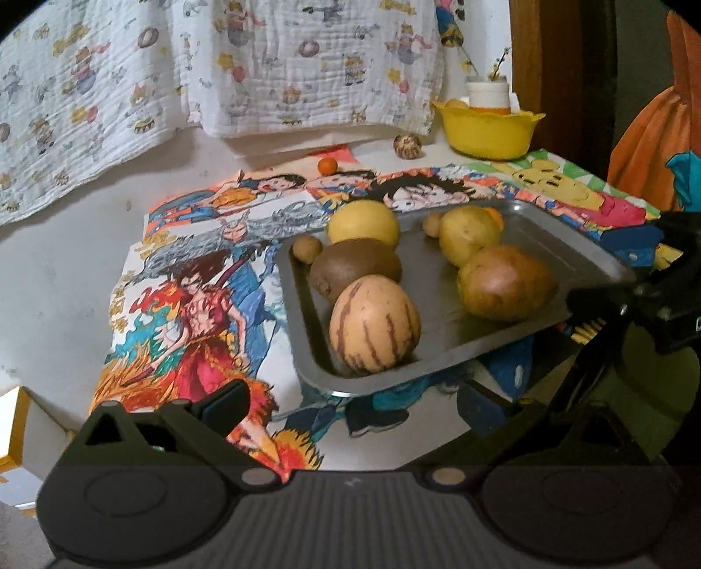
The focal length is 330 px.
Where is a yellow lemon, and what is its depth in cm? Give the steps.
Pixel: (363, 218)
Opposite edges: (330, 220), (398, 224)
Span in pixels = √((398 - 330)² + (224 - 220)²) = 68 px
Physical span ≈ 5.8 cm
Distance = focal length · physical span / span in pixels = 330 · 5.8 / 68 = 28.1 cm
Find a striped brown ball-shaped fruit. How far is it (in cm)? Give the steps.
Pixel: (376, 323)
Opposite edges: (338, 356), (407, 294)
Span in pixels = √((407 - 338)² + (356 - 294)²) = 93 px
Physical span ≈ 5.0 cm
Distance = focal length · physical span / span in pixels = 330 · 5.0 / 93 = 17.7 cm
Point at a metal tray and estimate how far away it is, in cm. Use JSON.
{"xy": [454, 336], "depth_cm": 21.2}
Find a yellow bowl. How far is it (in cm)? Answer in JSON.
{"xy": [476, 133], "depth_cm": 48.7}
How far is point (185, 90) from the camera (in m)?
0.376
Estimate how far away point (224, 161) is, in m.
0.490
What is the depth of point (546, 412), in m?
0.088
